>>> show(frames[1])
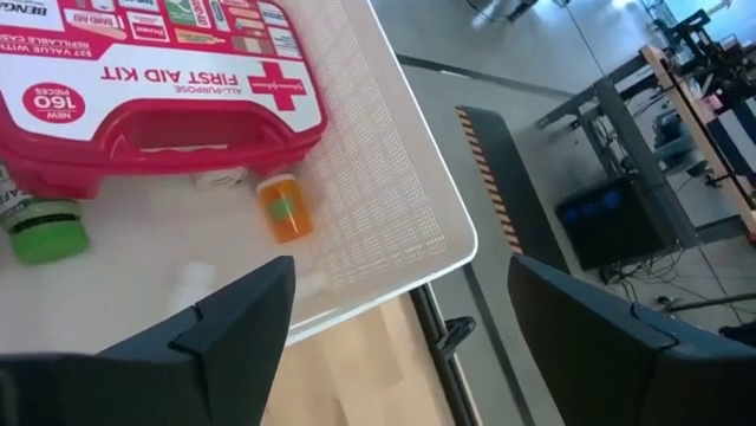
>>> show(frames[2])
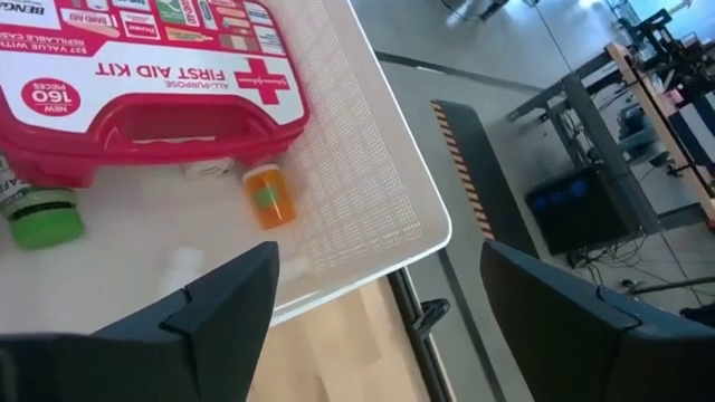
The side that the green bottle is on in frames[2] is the left.
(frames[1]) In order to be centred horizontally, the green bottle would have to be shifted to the right.
